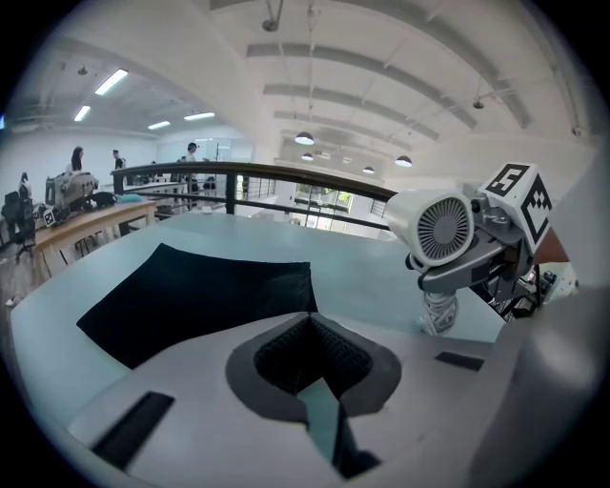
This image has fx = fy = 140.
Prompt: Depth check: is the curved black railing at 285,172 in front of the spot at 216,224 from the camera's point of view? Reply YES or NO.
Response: NO.

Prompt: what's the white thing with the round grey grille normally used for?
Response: Drying hair.

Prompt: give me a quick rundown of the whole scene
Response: A pale table has a flat dark cloth on it, with gripper jaws in the foreground and a white hair dryer with a bundled cord at the right beside a marker-covered block. Behind a black railing is a bright, open room with desks, a few people and hanging lamps.

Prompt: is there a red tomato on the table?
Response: No, there's no tomato on the table.

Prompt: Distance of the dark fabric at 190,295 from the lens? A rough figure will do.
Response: Relative to the camera, the dark fabric at 190,295 sits at a depth of 0.19 m.

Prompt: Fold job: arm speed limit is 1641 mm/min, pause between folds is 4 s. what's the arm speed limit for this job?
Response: 1641 mm/min

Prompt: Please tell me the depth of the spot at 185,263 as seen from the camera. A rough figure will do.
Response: From where the picture was taken, the spot at 185,263 is about 0.24 m away.

